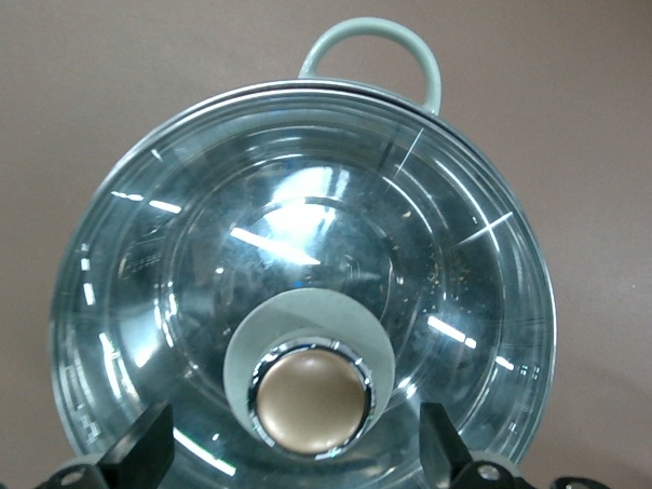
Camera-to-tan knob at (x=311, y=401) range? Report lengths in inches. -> Seen from the camera, the tan knob at (x=311, y=401) lies at a depth of 5.5 in.
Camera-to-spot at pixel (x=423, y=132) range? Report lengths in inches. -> Seen from the camera, the spot at pixel (x=423, y=132) lies at a depth of 7.7 in.
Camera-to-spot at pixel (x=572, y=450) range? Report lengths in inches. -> Seen from the camera, the spot at pixel (x=572, y=450) lies at a depth of 14.5 in.
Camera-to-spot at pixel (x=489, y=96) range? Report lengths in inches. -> Seen from the camera, the spot at pixel (x=489, y=96) lies at a depth of 13.1 in.
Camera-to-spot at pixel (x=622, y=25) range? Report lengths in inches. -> Seen from the camera, the spot at pixel (x=622, y=25) lies at a depth of 13.2 in.
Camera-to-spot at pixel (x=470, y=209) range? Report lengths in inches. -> Seen from the camera, the spot at pixel (x=470, y=209) lies at a depth of 8.2 in.
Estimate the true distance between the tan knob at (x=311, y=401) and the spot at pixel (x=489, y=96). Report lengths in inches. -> The direct distance between the tan knob at (x=311, y=401) and the spot at pixel (x=489, y=96) works out to 11.4 in.
